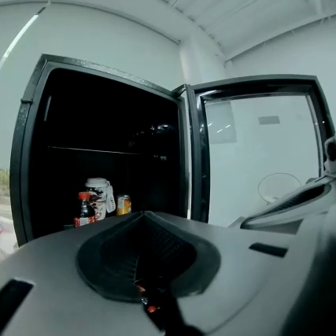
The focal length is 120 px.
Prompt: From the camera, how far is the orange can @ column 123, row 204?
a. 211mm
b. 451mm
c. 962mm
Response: b

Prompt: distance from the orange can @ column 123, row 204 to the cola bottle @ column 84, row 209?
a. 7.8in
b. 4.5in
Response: a

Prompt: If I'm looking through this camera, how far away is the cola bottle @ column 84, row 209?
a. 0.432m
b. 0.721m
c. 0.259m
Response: c

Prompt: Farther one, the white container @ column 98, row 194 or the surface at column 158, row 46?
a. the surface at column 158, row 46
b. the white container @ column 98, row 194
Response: a

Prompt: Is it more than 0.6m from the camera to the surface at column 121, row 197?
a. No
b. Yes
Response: a

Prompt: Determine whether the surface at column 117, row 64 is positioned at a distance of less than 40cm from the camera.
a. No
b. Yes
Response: a

